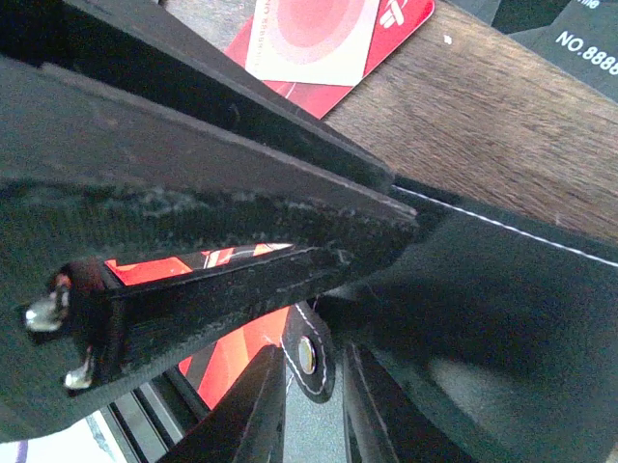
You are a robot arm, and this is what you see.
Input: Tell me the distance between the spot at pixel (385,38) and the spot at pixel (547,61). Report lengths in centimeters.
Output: About 4.6 centimeters.
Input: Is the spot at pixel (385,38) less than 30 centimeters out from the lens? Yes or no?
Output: Yes.
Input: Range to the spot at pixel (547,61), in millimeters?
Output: About 92 millimeters.
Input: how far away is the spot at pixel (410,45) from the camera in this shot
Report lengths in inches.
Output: About 4.4 inches.
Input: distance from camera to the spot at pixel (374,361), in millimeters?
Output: About 81 millimeters.
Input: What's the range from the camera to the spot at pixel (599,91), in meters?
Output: About 0.086 meters.
